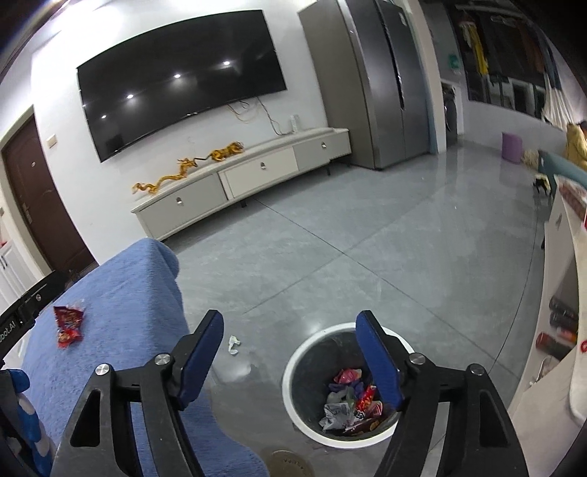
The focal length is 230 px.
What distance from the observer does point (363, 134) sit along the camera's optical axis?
1.62 metres

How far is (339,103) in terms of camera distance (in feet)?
5.27

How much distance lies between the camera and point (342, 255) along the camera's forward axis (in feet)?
3.30

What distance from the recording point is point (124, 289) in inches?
13.52

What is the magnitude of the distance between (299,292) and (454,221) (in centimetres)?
94.6

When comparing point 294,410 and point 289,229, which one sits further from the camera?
point 289,229

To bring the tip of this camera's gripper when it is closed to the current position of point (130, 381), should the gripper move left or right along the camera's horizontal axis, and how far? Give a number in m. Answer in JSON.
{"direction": "left", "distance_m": 0.064}

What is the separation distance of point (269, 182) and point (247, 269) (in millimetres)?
811

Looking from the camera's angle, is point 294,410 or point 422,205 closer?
point 294,410

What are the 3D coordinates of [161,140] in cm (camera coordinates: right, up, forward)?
(-93.4, 84.6, 129.2)

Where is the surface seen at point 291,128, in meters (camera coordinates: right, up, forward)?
(0.011, 1.121, 1.763)

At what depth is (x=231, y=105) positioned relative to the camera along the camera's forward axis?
143.0 centimetres

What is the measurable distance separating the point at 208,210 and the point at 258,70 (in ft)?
3.91

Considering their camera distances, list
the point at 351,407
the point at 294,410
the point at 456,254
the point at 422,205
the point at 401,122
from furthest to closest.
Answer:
the point at 401,122
the point at 422,205
the point at 456,254
the point at 351,407
the point at 294,410

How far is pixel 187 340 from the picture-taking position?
0.289ft

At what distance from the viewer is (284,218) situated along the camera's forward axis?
55.42 inches

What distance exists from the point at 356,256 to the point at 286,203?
0.78 meters

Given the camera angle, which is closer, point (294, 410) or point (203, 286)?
point (294, 410)

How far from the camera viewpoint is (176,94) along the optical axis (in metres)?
1.13

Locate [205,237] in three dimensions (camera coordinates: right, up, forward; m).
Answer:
(-0.577, 0.127, 1.466)

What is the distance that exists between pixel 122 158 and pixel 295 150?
1327 millimetres

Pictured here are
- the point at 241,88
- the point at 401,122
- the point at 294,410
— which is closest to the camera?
the point at 294,410

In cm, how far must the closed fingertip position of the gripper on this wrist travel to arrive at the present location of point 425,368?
8.1

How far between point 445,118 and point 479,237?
220.2 centimetres

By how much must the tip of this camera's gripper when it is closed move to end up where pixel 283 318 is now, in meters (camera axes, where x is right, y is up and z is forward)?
(-0.026, -0.192, 0.674)

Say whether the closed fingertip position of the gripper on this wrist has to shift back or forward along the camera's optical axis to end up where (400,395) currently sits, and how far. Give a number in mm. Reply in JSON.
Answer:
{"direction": "back", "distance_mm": 69}

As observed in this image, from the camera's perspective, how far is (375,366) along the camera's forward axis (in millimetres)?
86
